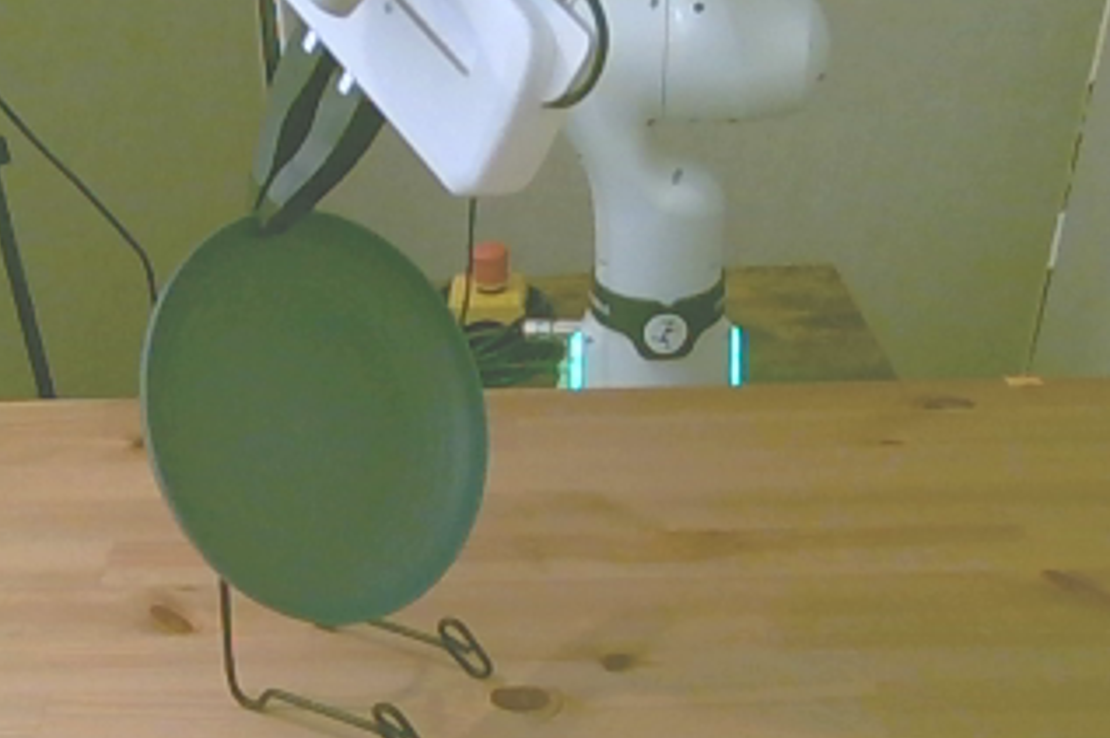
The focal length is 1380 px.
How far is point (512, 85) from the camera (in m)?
0.500
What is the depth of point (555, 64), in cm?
50.2
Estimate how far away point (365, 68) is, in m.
0.548
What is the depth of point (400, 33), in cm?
53.2
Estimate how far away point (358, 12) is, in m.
0.545
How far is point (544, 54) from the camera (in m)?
0.498
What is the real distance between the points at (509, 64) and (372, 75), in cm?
7.2
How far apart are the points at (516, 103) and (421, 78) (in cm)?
4.6
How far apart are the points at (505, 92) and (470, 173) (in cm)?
3.4
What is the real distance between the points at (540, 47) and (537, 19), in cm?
1.0
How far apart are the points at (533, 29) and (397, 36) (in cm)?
6.7
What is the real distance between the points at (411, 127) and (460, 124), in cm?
2.7
